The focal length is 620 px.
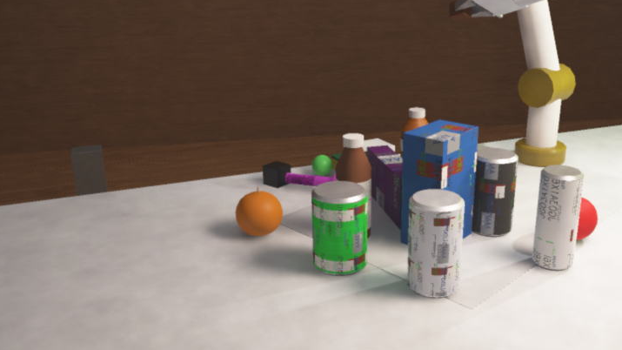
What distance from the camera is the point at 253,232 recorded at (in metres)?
0.928

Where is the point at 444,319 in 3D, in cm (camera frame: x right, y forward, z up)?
(15.5, 72.3, -16.9)

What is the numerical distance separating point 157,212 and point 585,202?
0.674 metres

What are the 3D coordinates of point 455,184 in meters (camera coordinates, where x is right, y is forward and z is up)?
(0.202, 0.865, -0.013)

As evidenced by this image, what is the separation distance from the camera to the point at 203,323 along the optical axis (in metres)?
0.732

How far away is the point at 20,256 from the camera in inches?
35.82

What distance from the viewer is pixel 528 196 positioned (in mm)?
1073

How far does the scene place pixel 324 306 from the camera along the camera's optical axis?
75.9 cm

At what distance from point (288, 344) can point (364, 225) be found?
7.94 inches

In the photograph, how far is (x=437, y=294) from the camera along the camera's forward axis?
0.760 meters

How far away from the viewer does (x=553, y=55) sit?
1174 millimetres

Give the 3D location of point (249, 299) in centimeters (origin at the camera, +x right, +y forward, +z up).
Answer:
(-7.7, 78.0, -15.4)

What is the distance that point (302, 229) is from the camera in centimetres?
96.9

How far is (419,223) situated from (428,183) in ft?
0.410

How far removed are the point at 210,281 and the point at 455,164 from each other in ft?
1.202

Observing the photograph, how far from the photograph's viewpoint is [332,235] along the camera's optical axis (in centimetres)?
80.4

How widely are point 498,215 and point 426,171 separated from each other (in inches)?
5.77
